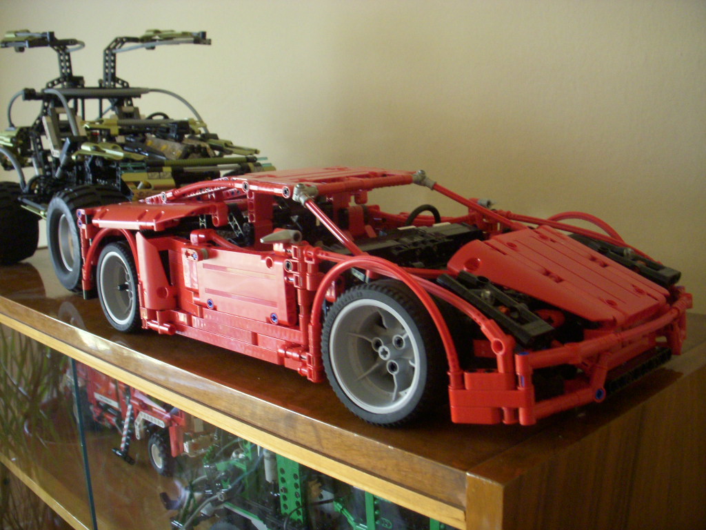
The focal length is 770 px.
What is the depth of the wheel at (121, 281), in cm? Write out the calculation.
Edges: (114, 241), (121, 332)
True size ≈ 7.1 cm
Apparent size = sqrt((121 - 114)^2 + (332 - 241)^2) = 91 px
Distance from the camera = focal length * true size / apparent size = 770 * 7.1 / 91 = 60.1 cm
